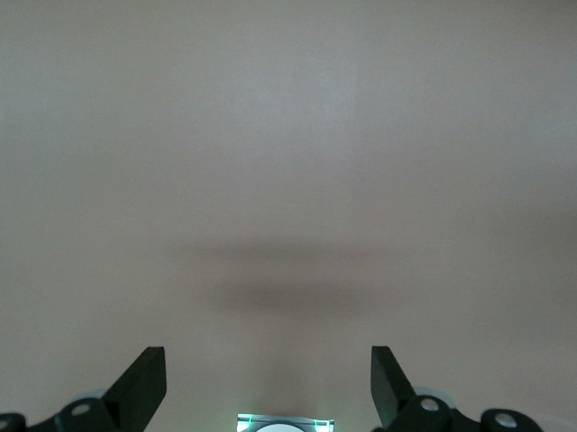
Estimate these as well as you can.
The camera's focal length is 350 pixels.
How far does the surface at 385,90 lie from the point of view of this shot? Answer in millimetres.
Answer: 583 millimetres.
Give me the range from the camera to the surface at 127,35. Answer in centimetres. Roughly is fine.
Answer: 57 centimetres.
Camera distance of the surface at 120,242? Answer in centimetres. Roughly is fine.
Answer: 64 centimetres.
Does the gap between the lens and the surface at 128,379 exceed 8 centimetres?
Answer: Yes.
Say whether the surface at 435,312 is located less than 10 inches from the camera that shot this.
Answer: No.
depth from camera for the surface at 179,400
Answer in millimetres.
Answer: 702 millimetres.
